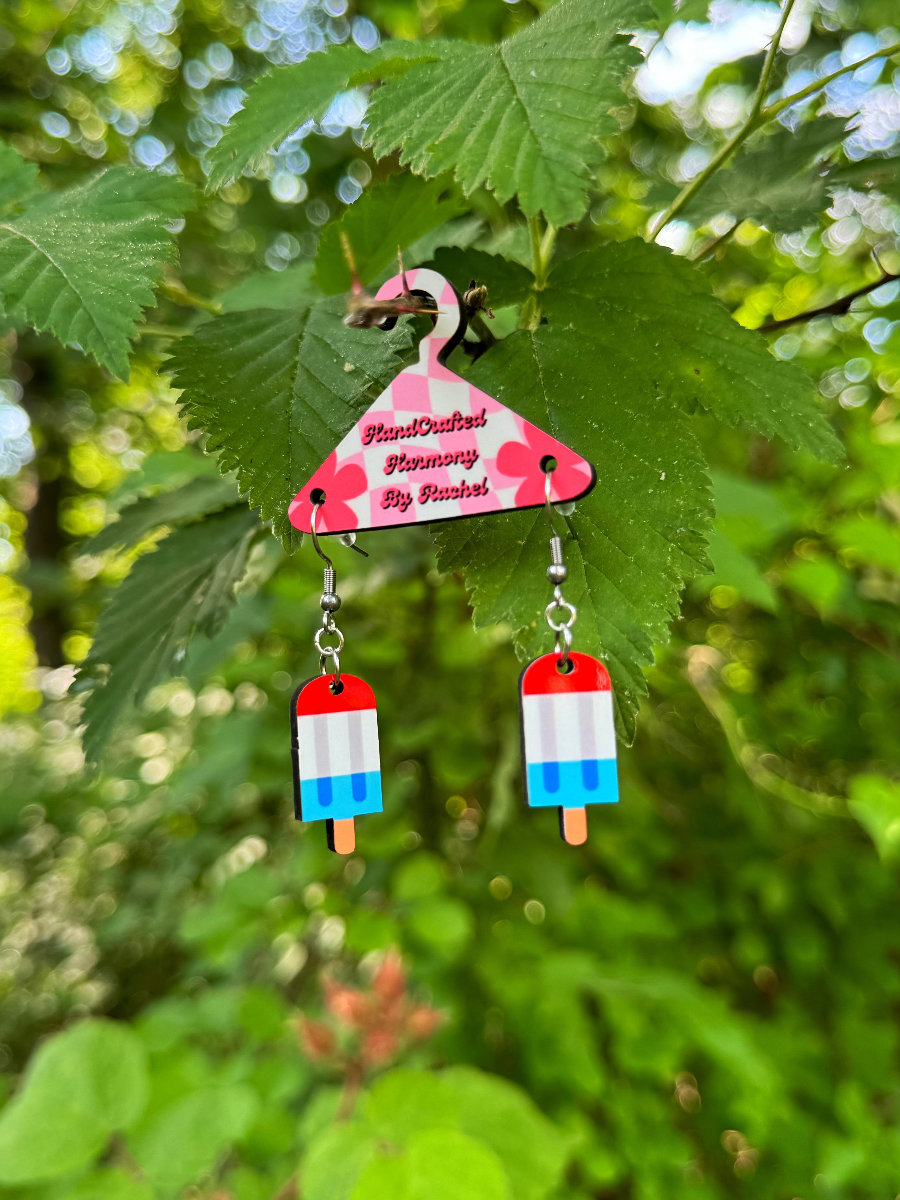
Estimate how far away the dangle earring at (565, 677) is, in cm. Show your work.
Edges: (552, 524), (569, 843)
Actual size: about 4.7 cm
Size in the image = sqrt((569 - 552)^2 + (843 - 524)^2) = 319 px
Focal length: about 810 px
Distance = focal length * actual size / size in the image = 810 * 4.7 / 319 = 11.9 cm
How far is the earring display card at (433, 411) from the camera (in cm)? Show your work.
Edges: (300, 490), (590, 488)
Actual size: about 4.4 cm
Size in the image = sqrt((590 - 300)^2 + (490 - 488)^2) = 290 px
Distance = focal length * actual size / size in the image = 810 * 4.4 / 290 = 12.3 cm
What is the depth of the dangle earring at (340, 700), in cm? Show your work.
Edges: (320, 488), (340, 853)
Actual size: about 5.7 cm
Size in the image = sqrt((340 - 320)^2 + (853 - 488)^2) = 366 px
Distance = focal length * actual size / size in the image = 810 * 5.7 / 366 = 12.6 cm
